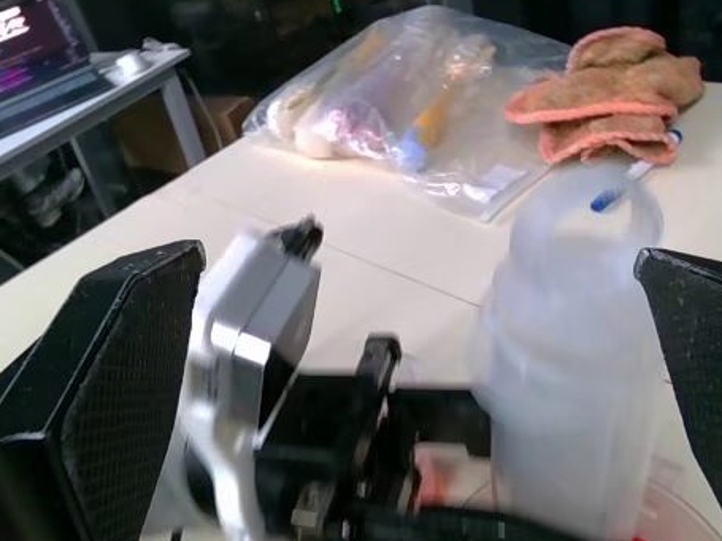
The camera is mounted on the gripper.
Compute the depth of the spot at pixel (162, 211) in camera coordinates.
Around 74.2 cm

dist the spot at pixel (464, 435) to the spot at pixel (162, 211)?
Around 60.7 cm

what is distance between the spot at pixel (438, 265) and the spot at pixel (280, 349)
Around 36.3 cm

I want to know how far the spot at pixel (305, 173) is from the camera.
Around 71.4 cm

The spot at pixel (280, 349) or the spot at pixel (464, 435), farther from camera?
The spot at pixel (464, 435)

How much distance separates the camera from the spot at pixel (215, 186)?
Around 75.1 cm

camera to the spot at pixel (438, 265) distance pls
Around 52.6 cm

